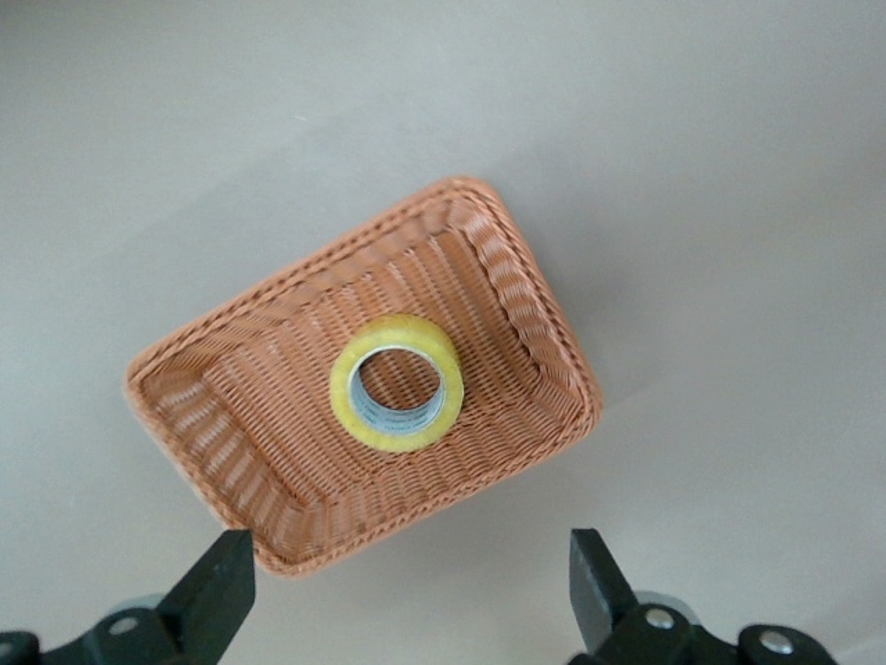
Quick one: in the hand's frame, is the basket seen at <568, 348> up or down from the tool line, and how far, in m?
Go 0.031 m up.

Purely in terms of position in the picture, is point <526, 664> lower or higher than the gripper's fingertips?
In the picture, point <526, 664> appears lower than the gripper's fingertips.

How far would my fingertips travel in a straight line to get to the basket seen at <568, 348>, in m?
The gap is 0.292 m.

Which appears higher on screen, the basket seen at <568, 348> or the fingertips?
In the 2D image, the basket seen at <568, 348> appears higher than the fingertips.

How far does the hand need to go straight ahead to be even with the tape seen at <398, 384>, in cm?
It's 33.5 cm.

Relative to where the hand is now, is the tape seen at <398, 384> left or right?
Easy: left.

